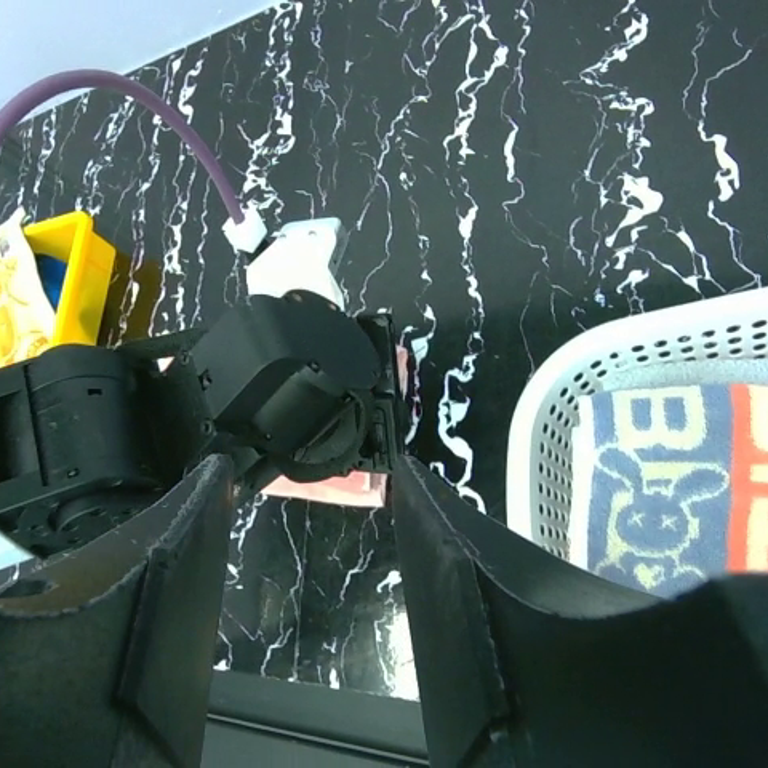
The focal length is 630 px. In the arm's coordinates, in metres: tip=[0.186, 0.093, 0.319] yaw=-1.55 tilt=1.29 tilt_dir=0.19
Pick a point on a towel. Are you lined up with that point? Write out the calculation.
Towel: at (698, 480)
Spot straight below the gripper: (559, 572)
Offset right in the image ≈ 0.085 m
Offset up in the image ≈ 0.032 m
Image right, in the arm's axes = (cos(yaw), sin(yaw)) = (cos(-1.55), sin(-1.55)) = (0.021, -1.000)
Image up, in the arm's axes = (-sin(yaw), cos(yaw)) = (1.000, 0.021)
Move = offset right × image right + offset up × image up = 0.085 × (0.021, -1.000) + 0.032 × (1.000, 0.021) = (0.034, -0.084) m
New position = tip + move = (0.186, 0.093) + (0.034, -0.084) = (0.220, 0.009) m
Length of the move = √(0.034² + (-0.084)²) = 0.091 m
Lined up (within 0.02 m)? 0.091 ≥ 0.02, so no
